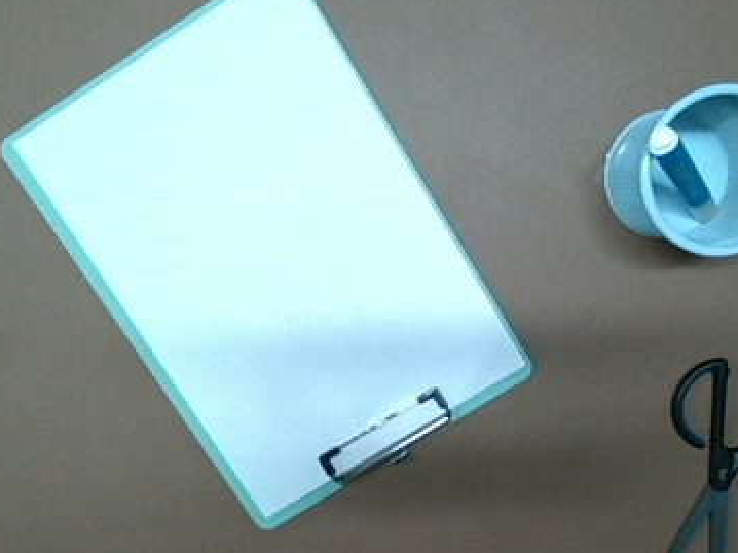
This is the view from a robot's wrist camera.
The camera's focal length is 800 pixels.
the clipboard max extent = 12 in
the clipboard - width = 9 in
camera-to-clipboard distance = 20 in
